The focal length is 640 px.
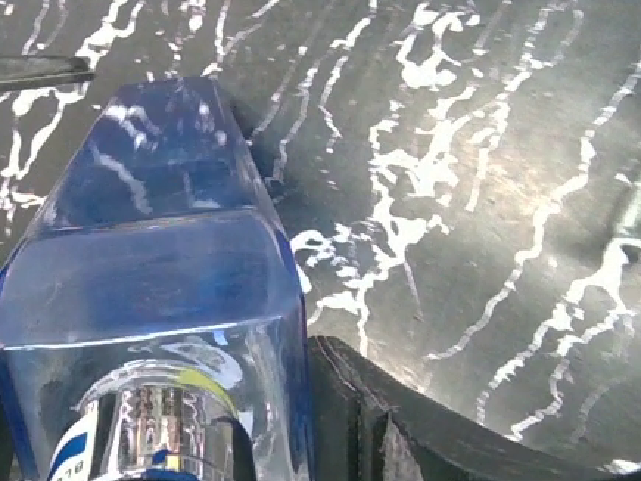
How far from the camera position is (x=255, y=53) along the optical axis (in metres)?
0.376

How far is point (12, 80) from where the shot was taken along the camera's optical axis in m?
0.145

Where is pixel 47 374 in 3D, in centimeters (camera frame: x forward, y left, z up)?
(10.7, 4.8, -2.4)

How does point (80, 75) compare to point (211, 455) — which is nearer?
point (211, 455)

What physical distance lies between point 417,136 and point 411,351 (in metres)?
0.116

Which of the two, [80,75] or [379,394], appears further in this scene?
[80,75]

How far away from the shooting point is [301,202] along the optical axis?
1.221 ft

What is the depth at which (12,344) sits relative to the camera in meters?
0.106

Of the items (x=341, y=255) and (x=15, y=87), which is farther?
(x=341, y=255)

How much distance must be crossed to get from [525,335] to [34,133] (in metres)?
0.325

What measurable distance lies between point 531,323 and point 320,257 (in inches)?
4.48

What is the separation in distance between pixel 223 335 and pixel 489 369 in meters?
0.268

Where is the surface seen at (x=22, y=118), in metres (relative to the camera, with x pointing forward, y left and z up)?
(0.410, 0.201, 0.084)

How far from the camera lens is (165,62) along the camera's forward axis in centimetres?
38.7

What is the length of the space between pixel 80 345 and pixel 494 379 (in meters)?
0.285

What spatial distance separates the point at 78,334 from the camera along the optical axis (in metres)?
0.108

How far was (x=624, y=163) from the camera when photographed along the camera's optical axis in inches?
13.38

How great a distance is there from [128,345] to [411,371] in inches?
10.70

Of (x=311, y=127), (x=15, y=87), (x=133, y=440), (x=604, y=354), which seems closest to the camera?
(x=133, y=440)

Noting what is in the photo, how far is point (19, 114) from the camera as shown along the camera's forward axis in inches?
16.14

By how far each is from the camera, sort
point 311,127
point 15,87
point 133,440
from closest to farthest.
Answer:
point 133,440 → point 15,87 → point 311,127

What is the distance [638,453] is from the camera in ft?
1.118

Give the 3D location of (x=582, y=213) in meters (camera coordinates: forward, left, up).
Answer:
(0.344, -0.127, 0.013)
